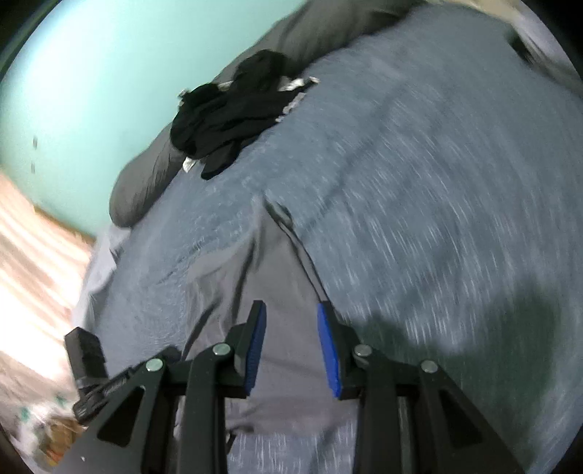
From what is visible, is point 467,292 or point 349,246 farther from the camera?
point 349,246

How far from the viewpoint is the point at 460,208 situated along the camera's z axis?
13.4 cm

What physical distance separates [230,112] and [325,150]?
0.374 m

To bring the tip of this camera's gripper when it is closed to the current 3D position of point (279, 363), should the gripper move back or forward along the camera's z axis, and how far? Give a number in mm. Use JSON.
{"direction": "forward", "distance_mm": 39}

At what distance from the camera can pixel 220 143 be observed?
1.650 feet

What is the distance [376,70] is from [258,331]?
47.3 centimetres

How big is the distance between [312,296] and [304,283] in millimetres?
14

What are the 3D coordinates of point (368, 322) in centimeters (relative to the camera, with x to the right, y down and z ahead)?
(5.4, 5.1, 14.5)

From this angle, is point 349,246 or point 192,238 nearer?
point 349,246

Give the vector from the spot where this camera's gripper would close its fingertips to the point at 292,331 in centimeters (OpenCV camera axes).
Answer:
(0.0, 3.0, 4.6)

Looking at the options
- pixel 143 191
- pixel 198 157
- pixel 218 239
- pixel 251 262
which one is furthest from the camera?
pixel 143 191

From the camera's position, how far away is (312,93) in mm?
429

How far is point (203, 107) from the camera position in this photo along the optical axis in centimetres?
54.9

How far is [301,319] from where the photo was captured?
0.176m

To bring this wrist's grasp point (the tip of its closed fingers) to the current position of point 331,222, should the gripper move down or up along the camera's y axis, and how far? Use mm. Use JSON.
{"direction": "up", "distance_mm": 62}

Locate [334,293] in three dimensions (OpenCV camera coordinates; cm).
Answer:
(3.5, 3.4, 17.2)

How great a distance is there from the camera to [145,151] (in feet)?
2.954

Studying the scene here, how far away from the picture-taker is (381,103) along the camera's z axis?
24.8 centimetres

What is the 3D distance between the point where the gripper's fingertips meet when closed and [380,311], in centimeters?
6.3

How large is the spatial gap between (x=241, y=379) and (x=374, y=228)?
0.506ft

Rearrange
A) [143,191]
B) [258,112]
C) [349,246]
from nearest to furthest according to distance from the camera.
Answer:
[349,246] → [258,112] → [143,191]

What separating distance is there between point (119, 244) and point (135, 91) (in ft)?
2.870

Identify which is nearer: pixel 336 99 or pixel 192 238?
pixel 336 99

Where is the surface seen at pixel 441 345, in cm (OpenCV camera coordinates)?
(9.6, 6.1, 10.9)

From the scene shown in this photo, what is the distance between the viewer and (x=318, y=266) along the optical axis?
194 millimetres

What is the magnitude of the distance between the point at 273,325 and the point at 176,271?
0.907 ft

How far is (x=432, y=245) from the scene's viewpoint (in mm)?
140
